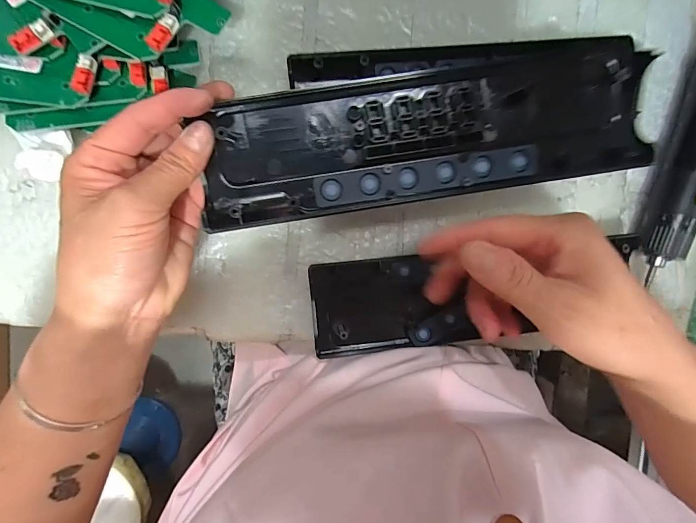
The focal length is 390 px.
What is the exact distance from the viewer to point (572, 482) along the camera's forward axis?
14.7 centimetres

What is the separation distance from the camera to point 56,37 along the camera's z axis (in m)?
0.226

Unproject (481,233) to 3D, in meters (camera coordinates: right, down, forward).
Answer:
(0.072, -0.016, 0.208)

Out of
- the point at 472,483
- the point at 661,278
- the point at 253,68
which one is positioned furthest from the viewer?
the point at 661,278

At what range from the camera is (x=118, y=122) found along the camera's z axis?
19.1cm

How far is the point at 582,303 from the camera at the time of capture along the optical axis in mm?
178

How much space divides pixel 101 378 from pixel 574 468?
0.219m

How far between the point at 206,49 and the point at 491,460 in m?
0.291

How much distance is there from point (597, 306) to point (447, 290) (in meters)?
0.074

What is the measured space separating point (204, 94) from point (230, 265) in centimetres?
12.5

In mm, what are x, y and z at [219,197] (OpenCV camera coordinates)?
(-71, -36, 218)

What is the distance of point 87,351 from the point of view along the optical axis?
0.629 feet

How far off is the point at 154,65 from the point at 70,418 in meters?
0.210

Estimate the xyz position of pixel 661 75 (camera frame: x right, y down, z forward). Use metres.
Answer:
(0.248, -0.148, 0.298)

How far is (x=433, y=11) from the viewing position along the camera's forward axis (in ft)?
0.911

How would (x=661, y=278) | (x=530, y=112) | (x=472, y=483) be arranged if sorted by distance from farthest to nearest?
(x=661, y=278), (x=530, y=112), (x=472, y=483)

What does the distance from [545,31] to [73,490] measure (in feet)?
1.428

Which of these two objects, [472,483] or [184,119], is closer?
[472,483]

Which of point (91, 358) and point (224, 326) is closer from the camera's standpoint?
point (91, 358)

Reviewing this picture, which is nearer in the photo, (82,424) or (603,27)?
(82,424)

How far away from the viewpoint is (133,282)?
0.187 m

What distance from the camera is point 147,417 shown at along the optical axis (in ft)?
3.614

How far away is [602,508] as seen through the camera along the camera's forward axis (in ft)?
0.468
